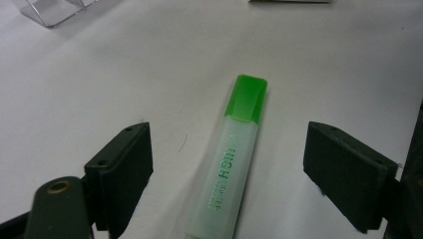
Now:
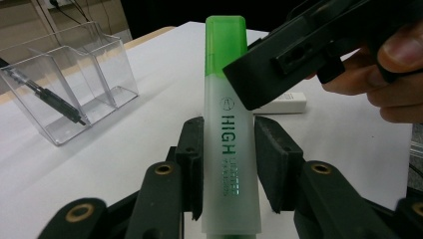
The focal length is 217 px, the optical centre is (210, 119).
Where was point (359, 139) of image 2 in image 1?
[388, 30]
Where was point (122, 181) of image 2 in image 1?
[134, 63]
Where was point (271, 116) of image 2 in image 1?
[294, 4]
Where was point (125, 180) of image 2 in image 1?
[137, 62]
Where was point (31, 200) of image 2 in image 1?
[35, 79]
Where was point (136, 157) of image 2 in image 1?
[145, 40]
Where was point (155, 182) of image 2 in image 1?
on the gripper
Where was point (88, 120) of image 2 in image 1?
[80, 1]
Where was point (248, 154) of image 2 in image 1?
moved
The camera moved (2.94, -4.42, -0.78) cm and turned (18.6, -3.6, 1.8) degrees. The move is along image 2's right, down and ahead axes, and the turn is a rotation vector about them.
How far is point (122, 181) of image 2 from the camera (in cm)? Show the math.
In image 1: (134, 63)
Lens distortion: small
With the camera's turn undone = (134, 63) rotated by (-18.6, 3.6, -1.8) degrees = (150, 137)
Disparity in y = 137 - 181 = -44 px
Pixels from centre = 137 - 119 = 18 px
Depth = (focal length · move down - pixels from centre · move ahead) / disparity = (217 · (-4.42) - 18 · (-0.78)) / (-44) = (-959.14 - (-14.04)) / (-44) = -945.1 / (-44) = 21.5 cm
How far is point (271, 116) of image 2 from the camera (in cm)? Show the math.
In image 1: (294, 4)
Lens distortion: small
With the camera's turn undone = (294, 4) rotated by (-18.6, 3.6, -1.8) degrees = (298, 79)
Disparity in y = 79 - 116 = -37 px
Pixels from centre = 79 - 119 = -40 px
Depth = (focal length · move down - pixels from centre · move ahead) / disparity = (217 · (-4.42) - (-40) · (-0.78)) / (-37) = (-959.14 - 31.2) / (-37) = -990.34 / (-37) = 26.8 cm
